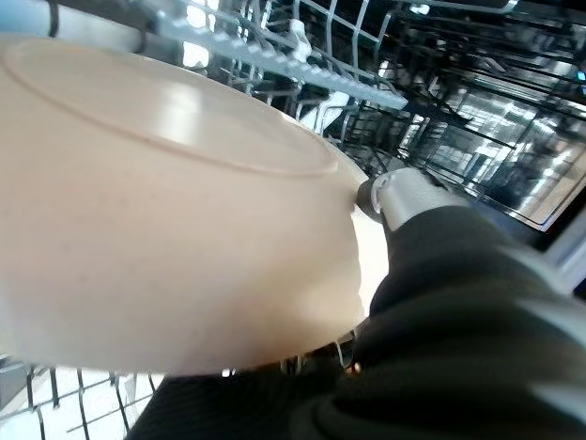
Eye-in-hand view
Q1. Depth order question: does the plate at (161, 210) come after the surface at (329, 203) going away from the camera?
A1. No.

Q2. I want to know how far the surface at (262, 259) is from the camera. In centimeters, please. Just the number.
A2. 7.5

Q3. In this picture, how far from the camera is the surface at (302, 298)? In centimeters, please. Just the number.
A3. 7.7

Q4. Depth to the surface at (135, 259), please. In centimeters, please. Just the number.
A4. 6.1

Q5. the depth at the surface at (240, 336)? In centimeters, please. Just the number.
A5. 6.9

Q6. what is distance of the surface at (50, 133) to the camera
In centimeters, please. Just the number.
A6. 6.6

